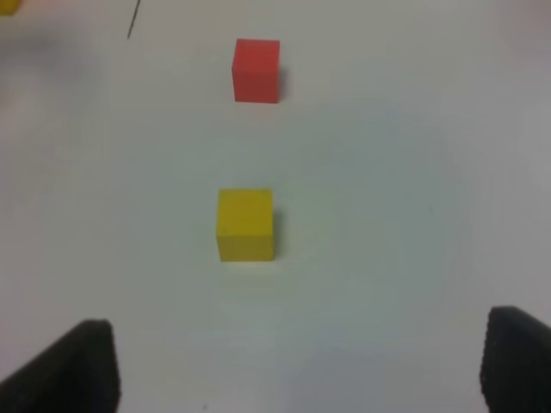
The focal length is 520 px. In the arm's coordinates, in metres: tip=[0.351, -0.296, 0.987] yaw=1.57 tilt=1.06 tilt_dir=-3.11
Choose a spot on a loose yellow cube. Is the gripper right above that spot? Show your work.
Loose yellow cube: at (244, 223)
Going straight down, the gripper lands: below the image
Error right in the image ≈ -0.026 m
Error up in the image ≈ 0.159 m
Image right, in the arm's axes = (cos(yaw), sin(yaw)) = (cos(1.57), sin(1.57)) = (0.001, 1.000)
Image up, in the arm's axes = (-sin(yaw), cos(yaw)) = (-1.000, 0.001)
Move = error right × image right + error up × image up = -0.026 × (0.001, 1.000) + 0.159 × (-1.000, 0.001) = (-0.159, -0.026) m
Target = tip + move = (0.351, -0.296) + (-0.159, -0.026) = (0.192, -0.322) m
Distance to move = √((-0.159)² + (-0.026)²) = 0.161 m
Lined up (within 0.02 m)? 0.161 ≥ 0.02, so no
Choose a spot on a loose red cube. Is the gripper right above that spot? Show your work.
Loose red cube: at (257, 70)
Going straight down, the gripper lands: below the image
Error right in the image ≈ -0.017 m
Error up in the image ≈ 0.320 m
Image right, in the arm's axes = (cos(yaw), sin(yaw)) = (cos(1.57), sin(1.57)) = (0.001, 1.000)
Image up, in the arm's axes = (-sin(yaw), cos(yaw)) = (-1.000, 0.001)
Move = error right × image right + error up × image up = -0.017 × (0.001, 1.000) + 0.320 × (-1.000, 0.001) = (-0.320, -0.017) m
Target = tip + move = (0.351, -0.296) + (-0.320, -0.017) = (0.031, -0.313) m
Distance to move = √((-0.320)² + (-0.017)²) = 0.320 m
Lined up (within 0.02 m)? 0.320 ≥ 0.02, so no
